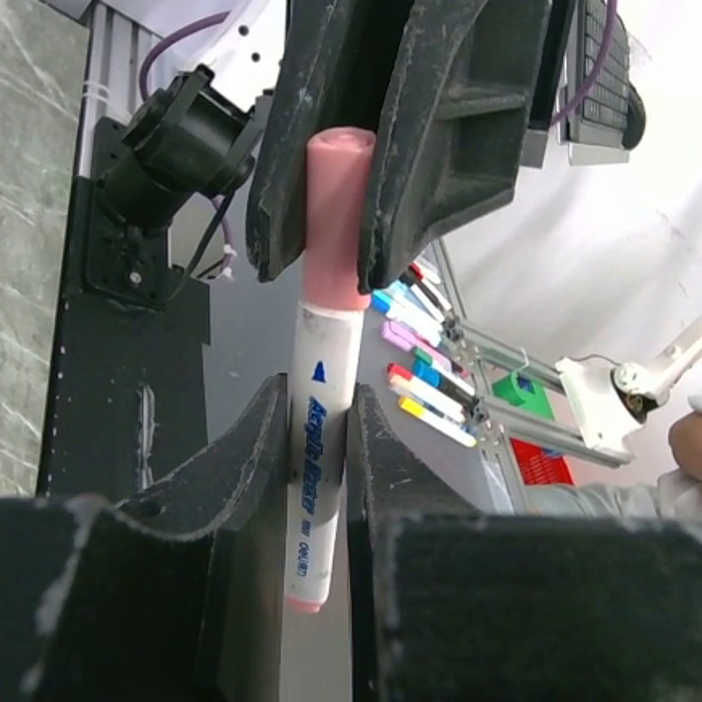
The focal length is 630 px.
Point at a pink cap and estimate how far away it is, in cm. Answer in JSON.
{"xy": [339, 154], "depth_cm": 9.5}
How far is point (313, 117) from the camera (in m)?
0.10
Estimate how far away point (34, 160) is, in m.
0.51
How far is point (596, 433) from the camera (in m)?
0.93
